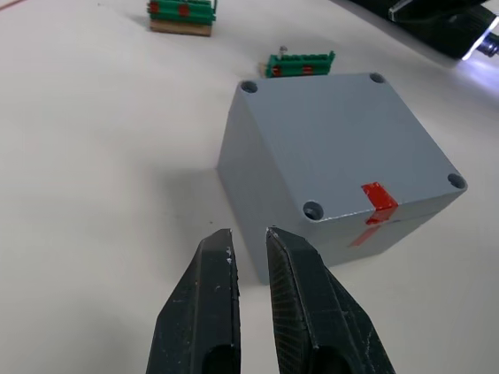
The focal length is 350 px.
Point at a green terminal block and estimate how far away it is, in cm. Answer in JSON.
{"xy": [281, 65], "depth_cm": 22.4}
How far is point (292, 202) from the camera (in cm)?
12.5
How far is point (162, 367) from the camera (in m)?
0.058
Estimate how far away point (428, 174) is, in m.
0.142
